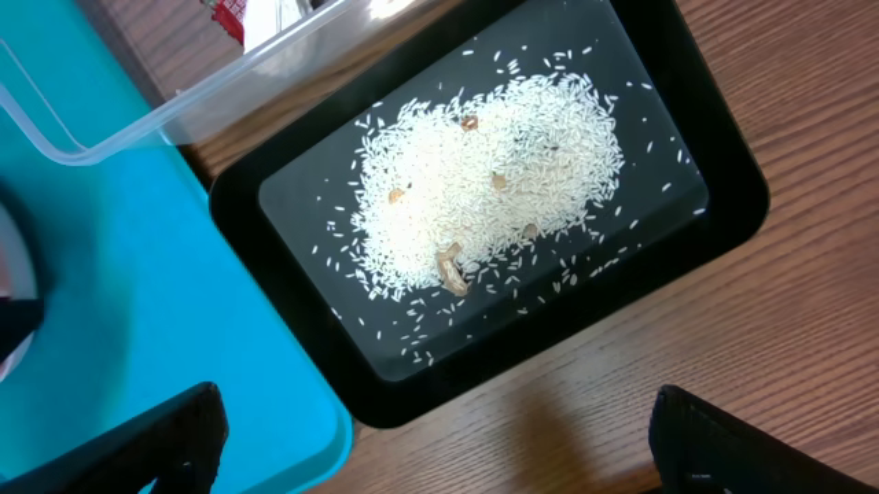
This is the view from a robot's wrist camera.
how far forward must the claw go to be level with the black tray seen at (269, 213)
20.7 centimeters more.
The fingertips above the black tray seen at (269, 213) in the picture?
No.
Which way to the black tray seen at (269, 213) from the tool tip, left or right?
Hmm, left.
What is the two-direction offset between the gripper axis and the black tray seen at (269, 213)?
The gripper should go 11.2 centimeters left and 3.3 centimeters down.
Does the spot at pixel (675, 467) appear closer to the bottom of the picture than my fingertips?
Yes.
